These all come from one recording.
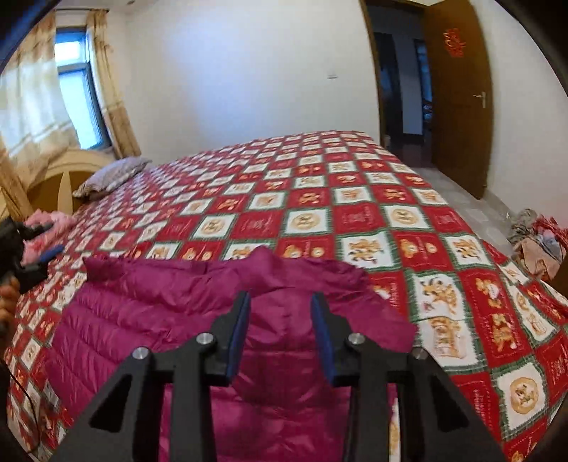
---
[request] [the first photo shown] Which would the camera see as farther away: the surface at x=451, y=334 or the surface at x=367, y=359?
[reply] surface at x=451, y=334
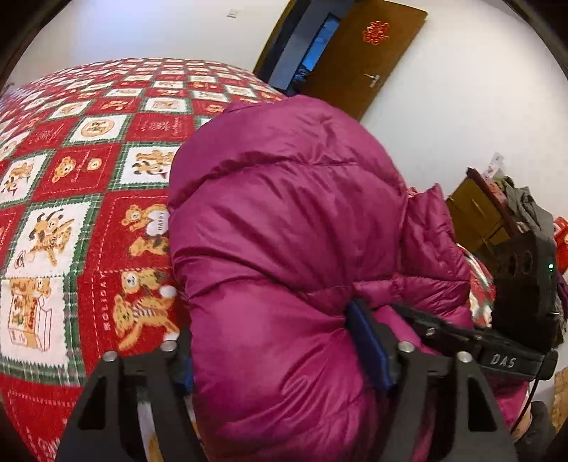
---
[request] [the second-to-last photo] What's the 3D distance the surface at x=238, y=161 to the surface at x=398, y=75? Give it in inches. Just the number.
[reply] 147.1
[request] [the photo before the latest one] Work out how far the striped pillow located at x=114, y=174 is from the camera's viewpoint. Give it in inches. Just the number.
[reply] 45.0
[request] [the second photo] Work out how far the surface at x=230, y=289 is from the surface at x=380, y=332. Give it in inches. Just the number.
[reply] 2.6
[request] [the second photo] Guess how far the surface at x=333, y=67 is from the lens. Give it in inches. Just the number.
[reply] 71.1
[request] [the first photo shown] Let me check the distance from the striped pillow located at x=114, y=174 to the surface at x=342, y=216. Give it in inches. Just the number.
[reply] 59.9
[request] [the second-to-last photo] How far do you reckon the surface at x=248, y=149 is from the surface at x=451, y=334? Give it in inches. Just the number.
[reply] 42.7
